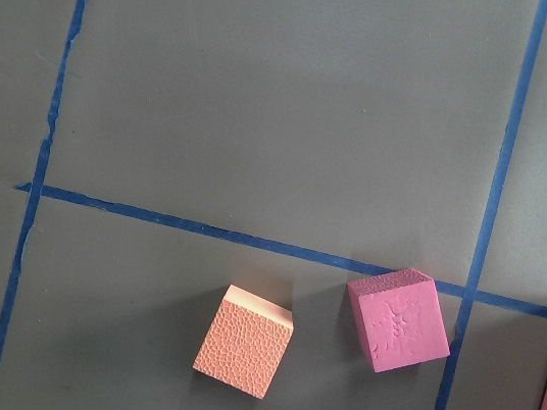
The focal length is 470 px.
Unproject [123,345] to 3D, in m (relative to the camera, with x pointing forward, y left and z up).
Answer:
(0.423, 0.135, -0.127)

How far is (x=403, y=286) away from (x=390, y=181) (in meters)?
0.101

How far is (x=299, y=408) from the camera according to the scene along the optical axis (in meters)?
0.422

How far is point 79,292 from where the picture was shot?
423 mm

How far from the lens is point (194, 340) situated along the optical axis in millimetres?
422

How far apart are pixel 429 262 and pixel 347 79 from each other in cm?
17.8

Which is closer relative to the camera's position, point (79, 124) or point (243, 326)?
point (243, 326)

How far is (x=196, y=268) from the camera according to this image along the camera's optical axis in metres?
0.422

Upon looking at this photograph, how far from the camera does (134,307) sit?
1.386ft

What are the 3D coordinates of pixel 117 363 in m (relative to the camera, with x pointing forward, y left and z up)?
(0.423, 0.140, -0.143)

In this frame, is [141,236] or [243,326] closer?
[243,326]

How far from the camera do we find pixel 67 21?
42.2 centimetres

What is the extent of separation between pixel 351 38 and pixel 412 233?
0.594 ft

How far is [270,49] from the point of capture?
42.0 cm

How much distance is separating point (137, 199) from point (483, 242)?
1.018 ft

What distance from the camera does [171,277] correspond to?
0.422 metres

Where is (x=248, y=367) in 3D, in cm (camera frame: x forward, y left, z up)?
(36.1, 1.9, -12.5)

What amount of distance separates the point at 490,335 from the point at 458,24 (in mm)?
276

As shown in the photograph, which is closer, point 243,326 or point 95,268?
point 243,326

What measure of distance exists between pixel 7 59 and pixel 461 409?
0.514 m

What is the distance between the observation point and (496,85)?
1.373 feet
